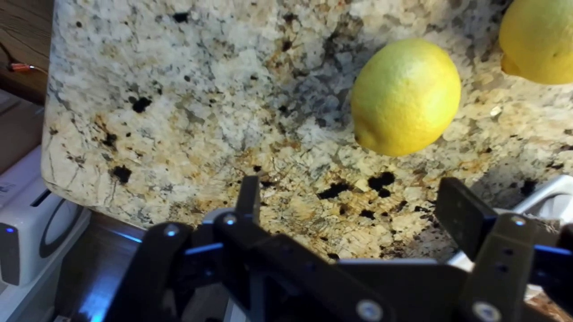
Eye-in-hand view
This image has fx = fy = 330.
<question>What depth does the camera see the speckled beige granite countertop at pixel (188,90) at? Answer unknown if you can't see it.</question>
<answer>0.242 m</answer>
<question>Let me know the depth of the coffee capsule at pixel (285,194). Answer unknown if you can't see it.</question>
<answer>unknown</answer>
